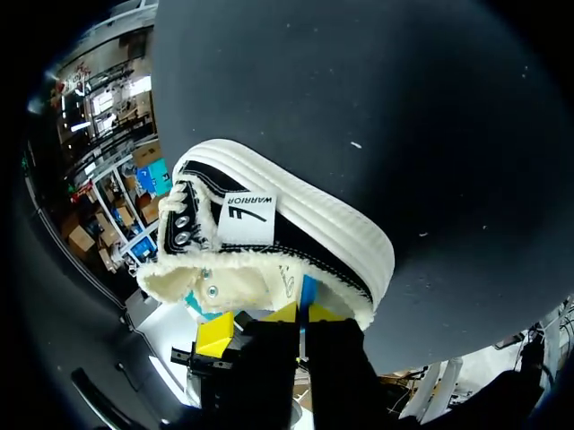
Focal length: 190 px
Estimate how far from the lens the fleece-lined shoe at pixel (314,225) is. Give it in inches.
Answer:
approximately 4.3 in
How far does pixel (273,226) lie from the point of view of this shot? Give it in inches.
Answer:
approximately 4.3 in
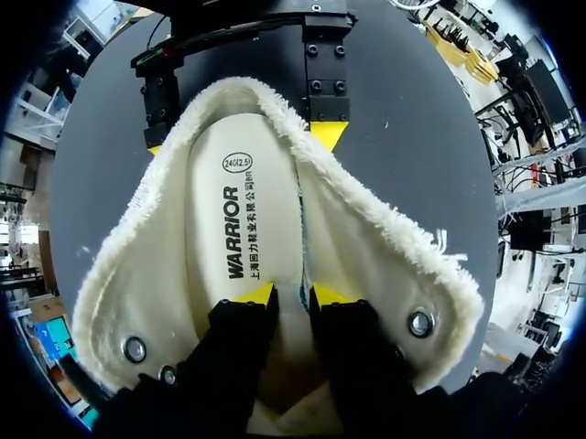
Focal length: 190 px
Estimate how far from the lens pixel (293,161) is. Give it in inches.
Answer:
approximately 3.9 in
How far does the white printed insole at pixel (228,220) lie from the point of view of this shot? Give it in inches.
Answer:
approximately 3.9 in
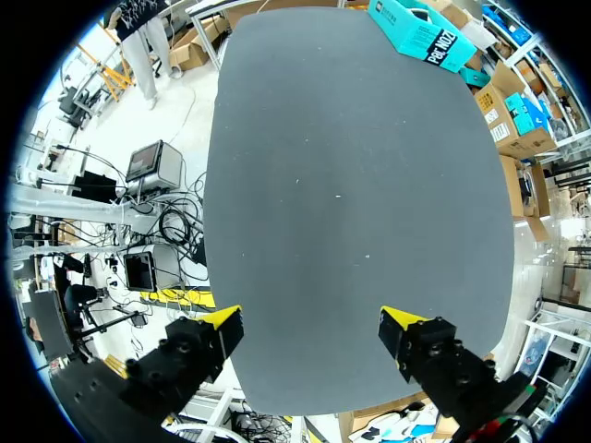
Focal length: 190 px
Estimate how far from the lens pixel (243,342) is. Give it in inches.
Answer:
approximately 10.8 in
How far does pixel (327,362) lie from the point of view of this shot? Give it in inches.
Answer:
approximately 10.8 in
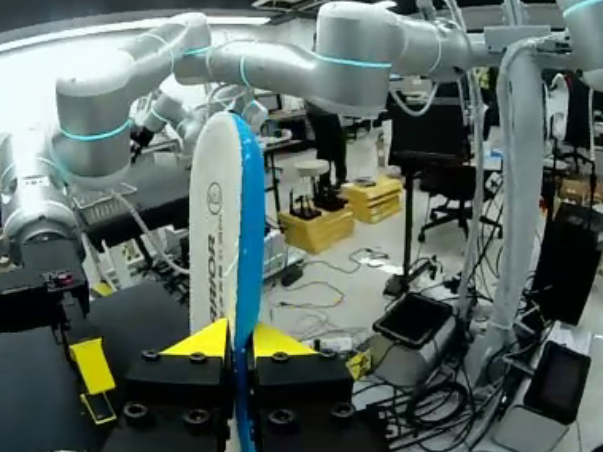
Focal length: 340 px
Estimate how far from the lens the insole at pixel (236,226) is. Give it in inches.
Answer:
approximately 4.2 in
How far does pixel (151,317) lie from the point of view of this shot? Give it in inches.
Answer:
approximately 22.4 in
